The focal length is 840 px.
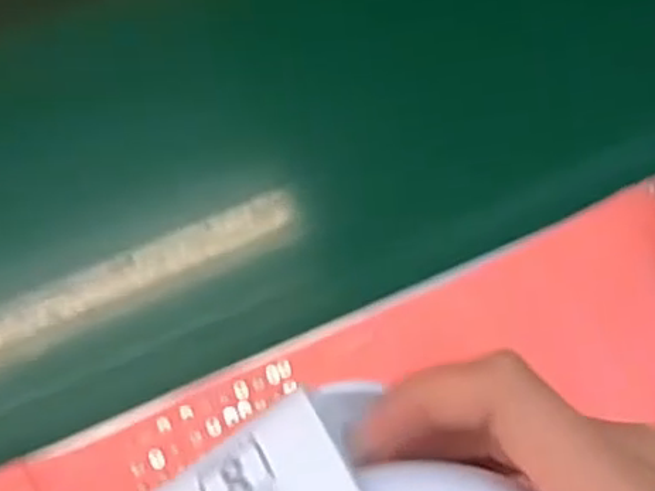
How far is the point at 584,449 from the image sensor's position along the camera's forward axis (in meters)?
0.176

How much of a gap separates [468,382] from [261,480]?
0.173 feet

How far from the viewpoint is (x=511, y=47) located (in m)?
0.662

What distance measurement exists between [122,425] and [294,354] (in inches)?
3.20

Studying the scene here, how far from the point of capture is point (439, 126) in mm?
690

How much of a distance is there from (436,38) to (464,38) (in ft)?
0.077

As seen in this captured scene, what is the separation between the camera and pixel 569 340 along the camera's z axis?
35.5 cm

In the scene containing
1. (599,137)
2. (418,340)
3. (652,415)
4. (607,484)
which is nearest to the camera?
(607,484)

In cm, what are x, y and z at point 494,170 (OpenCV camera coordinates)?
(13.7, -6.1, 67.5)

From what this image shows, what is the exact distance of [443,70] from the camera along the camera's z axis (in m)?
0.684

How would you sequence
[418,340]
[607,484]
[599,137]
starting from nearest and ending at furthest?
1. [607,484]
2. [418,340]
3. [599,137]

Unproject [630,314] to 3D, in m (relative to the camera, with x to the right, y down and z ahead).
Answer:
(0.132, 0.031, 0.351)

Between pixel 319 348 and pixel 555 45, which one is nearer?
pixel 319 348

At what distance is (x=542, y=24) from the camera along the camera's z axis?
0.648 meters

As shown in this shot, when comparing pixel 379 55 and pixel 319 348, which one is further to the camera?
pixel 379 55

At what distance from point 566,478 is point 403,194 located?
1.747 ft

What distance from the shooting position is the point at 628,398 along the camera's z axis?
339 mm

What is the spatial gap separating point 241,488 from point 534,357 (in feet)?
0.629

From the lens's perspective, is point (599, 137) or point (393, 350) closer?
point (393, 350)

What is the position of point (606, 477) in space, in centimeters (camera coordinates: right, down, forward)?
(5.9, 5.0, 17.2)

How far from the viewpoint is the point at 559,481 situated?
0.175 meters

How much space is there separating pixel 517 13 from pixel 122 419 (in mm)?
440

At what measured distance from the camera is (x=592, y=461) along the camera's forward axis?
0.174m
